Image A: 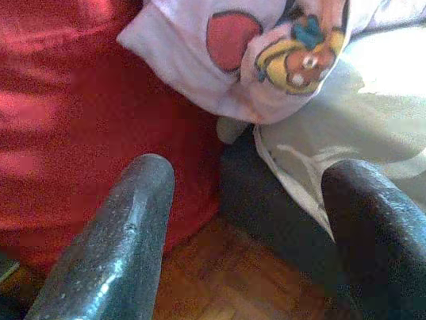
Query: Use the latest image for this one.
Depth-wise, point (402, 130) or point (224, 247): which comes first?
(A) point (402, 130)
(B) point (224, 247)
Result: A
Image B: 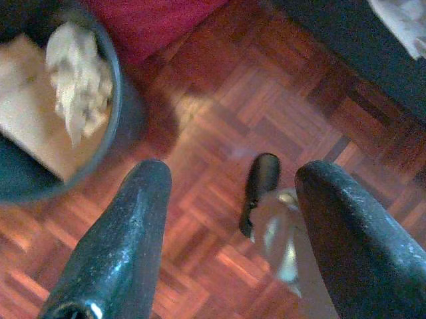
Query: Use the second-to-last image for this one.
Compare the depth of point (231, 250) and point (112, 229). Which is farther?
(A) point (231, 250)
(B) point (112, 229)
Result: A
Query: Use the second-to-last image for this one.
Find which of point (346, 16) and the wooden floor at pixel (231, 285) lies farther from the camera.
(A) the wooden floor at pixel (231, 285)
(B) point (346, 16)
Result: A
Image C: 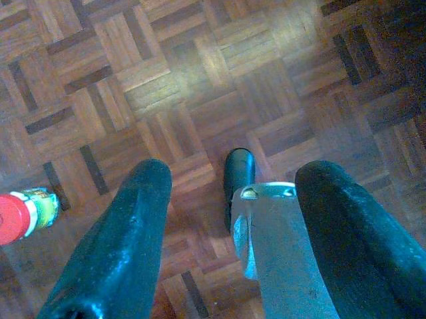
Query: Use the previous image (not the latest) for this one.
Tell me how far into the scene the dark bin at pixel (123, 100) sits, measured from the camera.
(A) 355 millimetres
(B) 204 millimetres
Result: A
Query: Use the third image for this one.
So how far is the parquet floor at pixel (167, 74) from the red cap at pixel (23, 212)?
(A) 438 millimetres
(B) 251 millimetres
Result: A
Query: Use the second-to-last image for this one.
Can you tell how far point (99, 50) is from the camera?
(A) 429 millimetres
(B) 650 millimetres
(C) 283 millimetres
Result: A
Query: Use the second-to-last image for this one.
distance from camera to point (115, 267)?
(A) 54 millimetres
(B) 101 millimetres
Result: A
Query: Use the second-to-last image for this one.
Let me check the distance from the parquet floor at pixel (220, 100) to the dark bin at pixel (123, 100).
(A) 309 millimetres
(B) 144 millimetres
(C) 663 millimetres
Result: A
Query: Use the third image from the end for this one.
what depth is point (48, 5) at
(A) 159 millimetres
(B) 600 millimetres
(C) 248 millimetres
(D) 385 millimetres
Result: C
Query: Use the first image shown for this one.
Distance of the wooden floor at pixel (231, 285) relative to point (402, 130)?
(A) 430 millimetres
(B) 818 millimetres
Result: A
